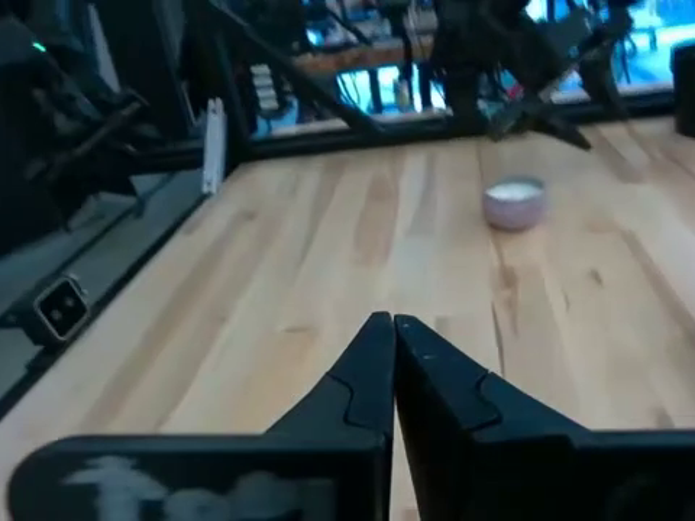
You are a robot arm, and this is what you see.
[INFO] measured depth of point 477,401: 6.5 centimetres
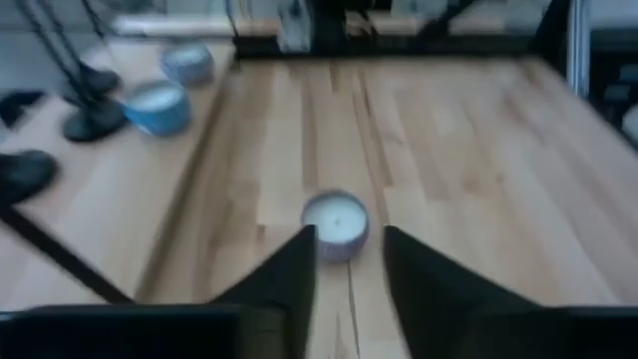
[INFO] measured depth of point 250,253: 29.5 centimetres
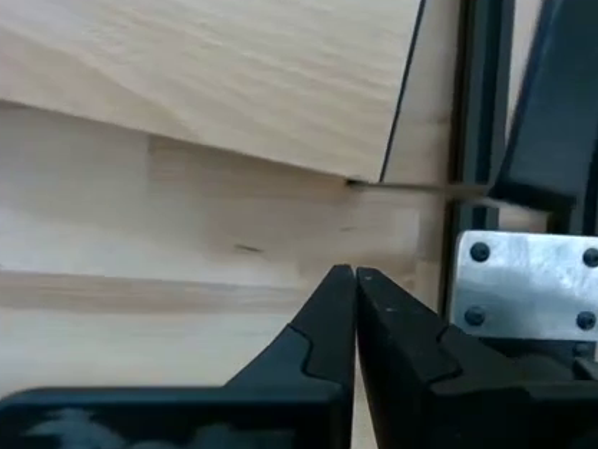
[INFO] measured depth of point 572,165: 21.9 centimetres
